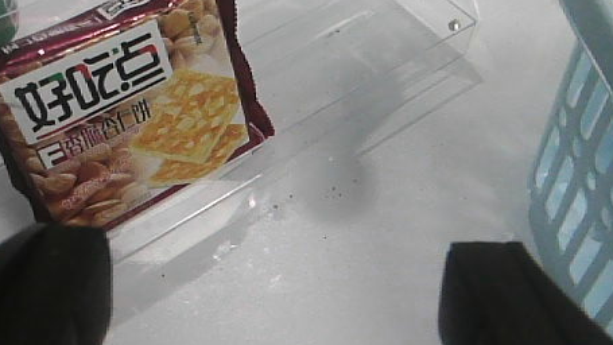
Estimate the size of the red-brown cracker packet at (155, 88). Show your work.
Real size ~ 13.4 cm
Endpoints: (6, 161), (238, 48)
Size in the image = sqrt((238 - 6)**2 + (161 - 48)**2) = 258 px
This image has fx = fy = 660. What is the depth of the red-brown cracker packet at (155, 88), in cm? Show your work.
Depth = focal length * real size / size in the image = 660 * 13.4 / 258 = 34.3 cm
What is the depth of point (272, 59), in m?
0.484
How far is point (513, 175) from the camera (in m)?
0.421
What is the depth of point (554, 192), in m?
0.359
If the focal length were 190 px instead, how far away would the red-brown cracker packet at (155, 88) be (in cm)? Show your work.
Depth = focal length * real size / size in the image = 190 * 13.4 / 258 = 9.9 cm
